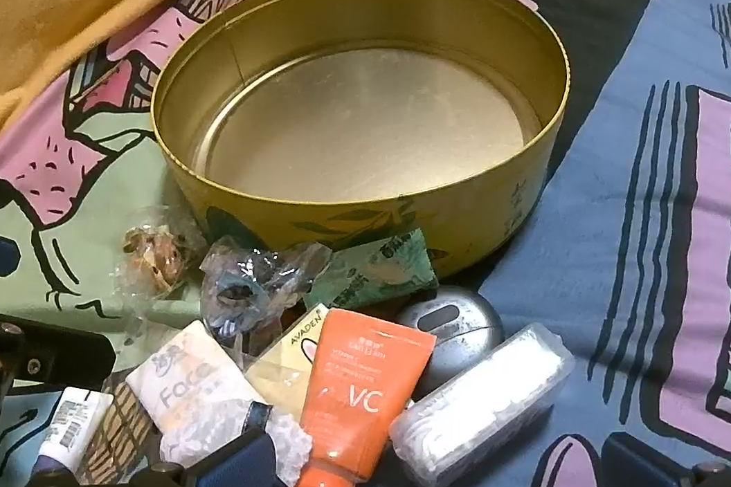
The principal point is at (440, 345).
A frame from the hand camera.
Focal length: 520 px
**Give three numbers, x, y, z, in centimetres: the position of the green packet relative to the camera, with axes x right, y down, z forward.**
-2.7, -2.1, 25.7

